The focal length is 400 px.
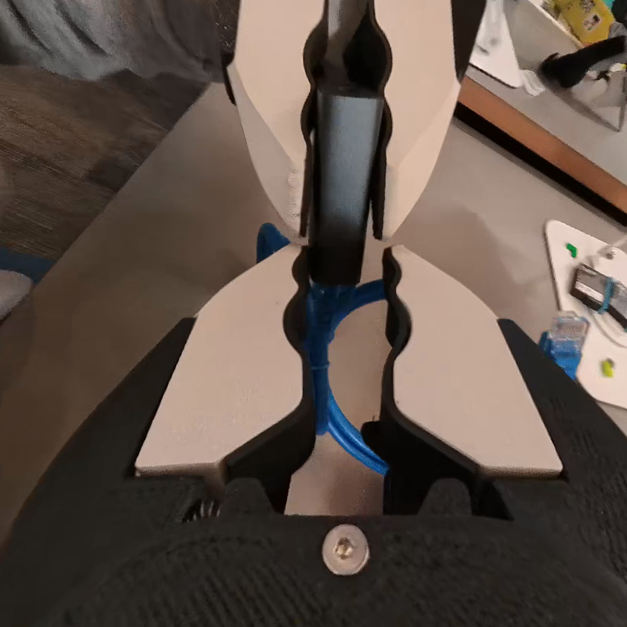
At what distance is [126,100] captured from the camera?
47.27 inches

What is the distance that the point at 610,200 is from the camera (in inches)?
20.18

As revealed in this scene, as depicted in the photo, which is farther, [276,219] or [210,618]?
[276,219]

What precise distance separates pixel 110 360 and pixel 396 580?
23.6 cm

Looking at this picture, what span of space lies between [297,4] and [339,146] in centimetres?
5.4

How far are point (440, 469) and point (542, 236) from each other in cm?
47.8

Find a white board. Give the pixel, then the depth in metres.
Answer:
[613,344], 0.417 metres

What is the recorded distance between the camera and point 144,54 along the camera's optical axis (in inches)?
9.44

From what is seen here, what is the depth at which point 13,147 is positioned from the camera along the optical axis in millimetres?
1036

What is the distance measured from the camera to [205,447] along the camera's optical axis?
0.232 ft

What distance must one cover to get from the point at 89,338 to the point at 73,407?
3.9cm

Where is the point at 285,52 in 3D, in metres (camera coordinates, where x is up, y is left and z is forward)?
(0.080, 0.008, 0.115)

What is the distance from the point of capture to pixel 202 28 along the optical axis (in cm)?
20.8

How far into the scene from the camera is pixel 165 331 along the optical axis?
0.264m

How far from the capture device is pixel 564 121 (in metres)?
0.492

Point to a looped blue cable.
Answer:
(321,364)

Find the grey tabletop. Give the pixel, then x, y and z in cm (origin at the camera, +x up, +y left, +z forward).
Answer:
(142, 262), at (3.6, 11.2, 27.5)

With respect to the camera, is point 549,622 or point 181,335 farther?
point 181,335

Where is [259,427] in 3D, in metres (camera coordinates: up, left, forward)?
(-0.019, 0.009, 0.073)
